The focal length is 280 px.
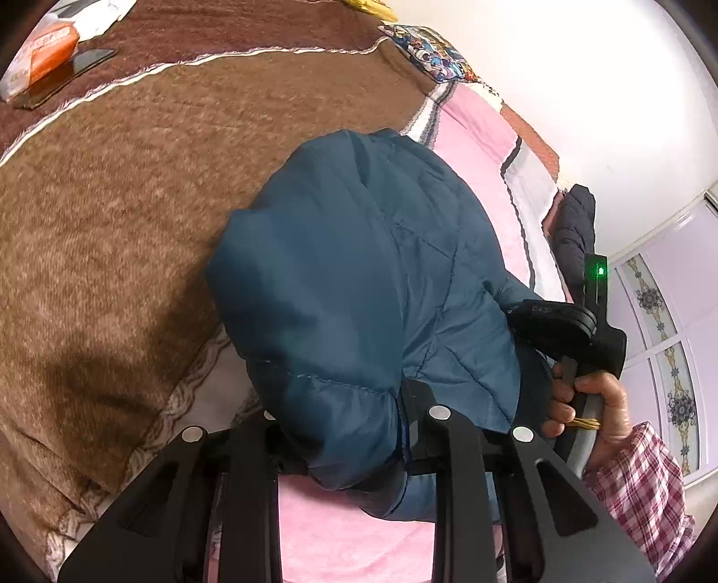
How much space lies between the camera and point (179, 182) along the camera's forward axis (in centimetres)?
15.4

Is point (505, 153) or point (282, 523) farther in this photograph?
point (505, 153)

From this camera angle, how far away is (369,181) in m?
0.163

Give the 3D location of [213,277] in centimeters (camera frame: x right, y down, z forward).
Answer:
(-4.4, -0.5, 7.7)

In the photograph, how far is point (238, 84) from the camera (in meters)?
0.231

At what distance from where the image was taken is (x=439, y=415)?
0.248 feet

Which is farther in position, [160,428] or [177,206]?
[177,206]

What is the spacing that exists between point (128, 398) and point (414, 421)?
137 mm

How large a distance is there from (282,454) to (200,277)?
0.384 ft

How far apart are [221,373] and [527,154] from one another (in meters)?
1.371

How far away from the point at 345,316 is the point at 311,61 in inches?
21.00

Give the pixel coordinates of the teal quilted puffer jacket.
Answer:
(360, 278)

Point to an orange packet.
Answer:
(49, 39)

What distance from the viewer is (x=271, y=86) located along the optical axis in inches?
10.41

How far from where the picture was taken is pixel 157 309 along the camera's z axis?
0.126 m

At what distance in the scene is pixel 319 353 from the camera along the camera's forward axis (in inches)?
3.08

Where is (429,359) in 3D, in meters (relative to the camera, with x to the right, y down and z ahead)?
(0.046, 0.040, 0.165)

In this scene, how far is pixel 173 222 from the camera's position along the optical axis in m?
0.146

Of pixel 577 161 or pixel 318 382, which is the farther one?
pixel 577 161

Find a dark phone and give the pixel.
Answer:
[85, 60]
